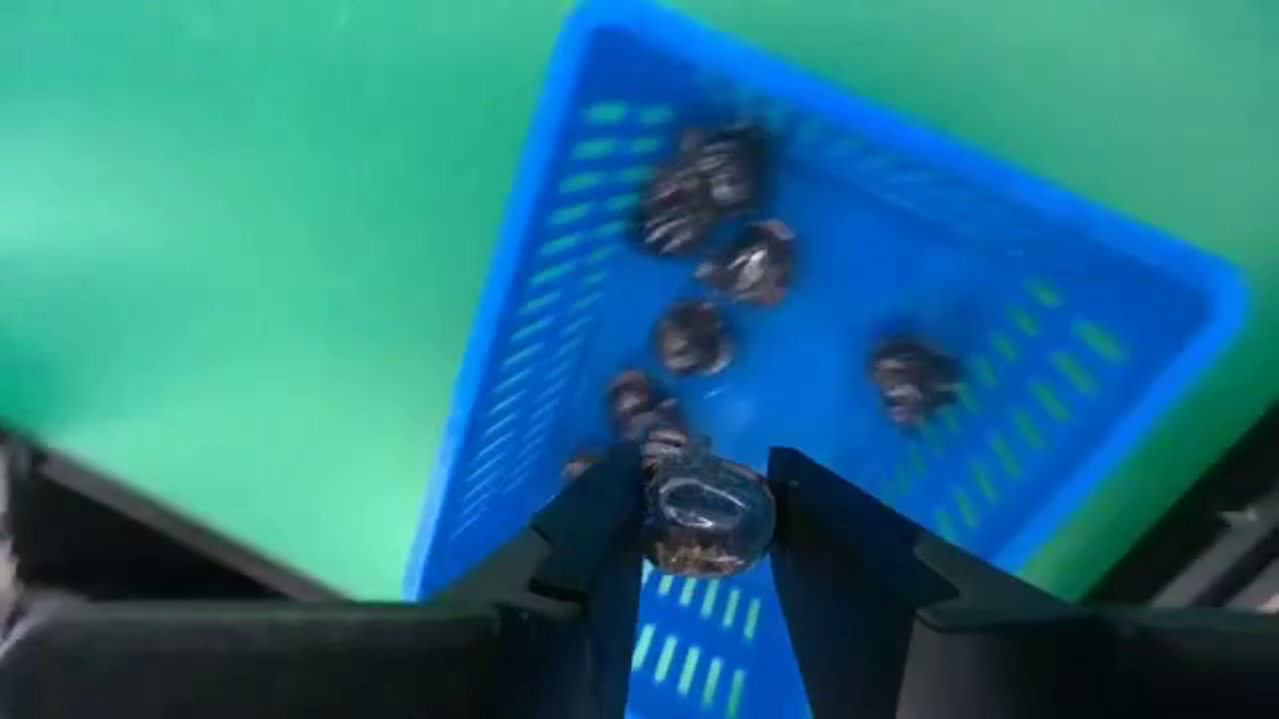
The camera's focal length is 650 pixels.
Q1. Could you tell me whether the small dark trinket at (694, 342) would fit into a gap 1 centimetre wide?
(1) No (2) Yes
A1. 1

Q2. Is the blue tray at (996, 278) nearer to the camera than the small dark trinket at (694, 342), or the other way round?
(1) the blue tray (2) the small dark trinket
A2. 1

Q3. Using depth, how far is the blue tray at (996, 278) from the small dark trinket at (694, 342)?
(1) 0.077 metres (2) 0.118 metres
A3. 1

